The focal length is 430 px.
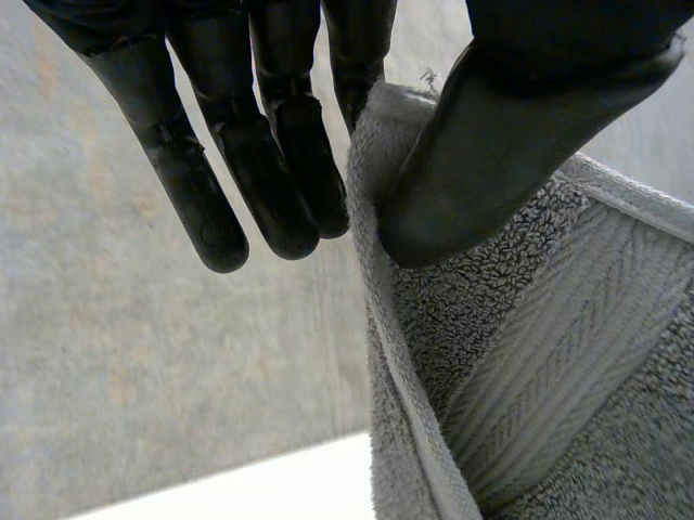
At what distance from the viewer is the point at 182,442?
0.610 m

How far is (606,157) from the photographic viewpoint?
3.031 ft

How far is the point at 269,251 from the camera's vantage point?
0.658m

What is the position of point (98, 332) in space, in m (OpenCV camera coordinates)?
(-0.338, 0.093, 0.571)

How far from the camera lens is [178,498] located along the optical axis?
57.0 centimetres

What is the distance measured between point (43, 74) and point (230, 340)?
0.433m

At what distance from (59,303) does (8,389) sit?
0.119 m

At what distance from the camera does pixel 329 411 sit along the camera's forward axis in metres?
0.695

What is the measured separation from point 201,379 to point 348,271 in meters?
0.282

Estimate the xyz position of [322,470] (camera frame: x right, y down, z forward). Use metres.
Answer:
(-0.036, 0.296, 0.605)

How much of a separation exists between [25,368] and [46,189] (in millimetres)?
233

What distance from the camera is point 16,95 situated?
1.764 feet

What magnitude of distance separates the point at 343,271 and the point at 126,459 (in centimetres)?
41.3

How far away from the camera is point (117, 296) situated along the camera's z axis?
581 mm

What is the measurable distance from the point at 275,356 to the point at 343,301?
0.458 ft

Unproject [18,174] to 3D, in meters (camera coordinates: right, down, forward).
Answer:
(-0.420, -0.114, 0.539)

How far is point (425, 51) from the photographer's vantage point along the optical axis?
763 mm

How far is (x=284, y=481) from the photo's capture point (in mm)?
586
